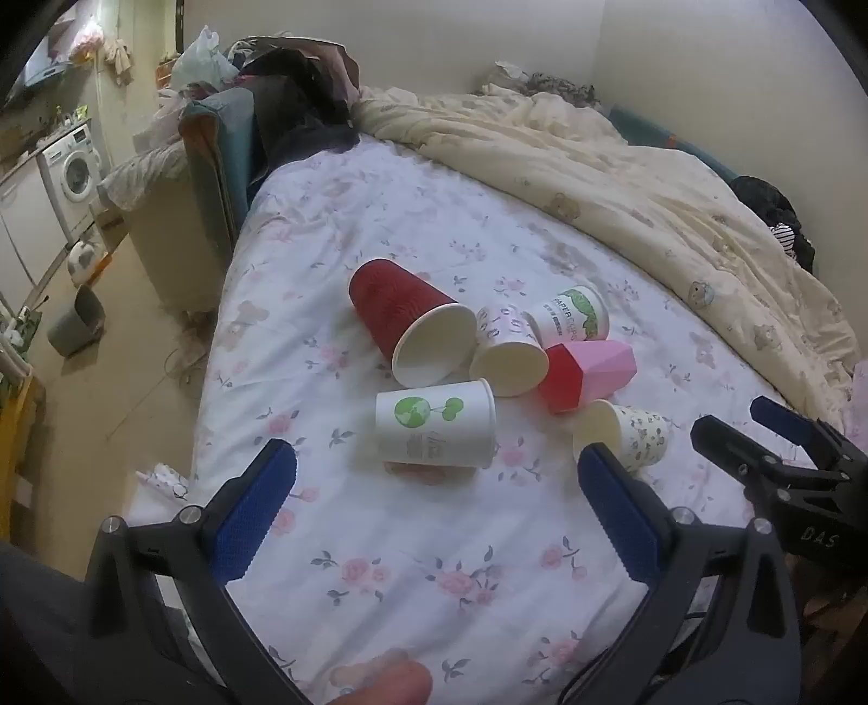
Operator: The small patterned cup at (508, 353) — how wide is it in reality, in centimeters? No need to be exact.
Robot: 6 cm
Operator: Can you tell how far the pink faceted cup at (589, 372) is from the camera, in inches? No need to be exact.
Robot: 11 in
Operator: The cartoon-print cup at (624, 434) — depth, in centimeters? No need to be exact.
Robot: 23 cm
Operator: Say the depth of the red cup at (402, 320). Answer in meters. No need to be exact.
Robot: 0.26 m
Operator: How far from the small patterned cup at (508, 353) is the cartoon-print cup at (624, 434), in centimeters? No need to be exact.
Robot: 12 cm
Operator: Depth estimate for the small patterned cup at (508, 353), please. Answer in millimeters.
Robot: 278 mm
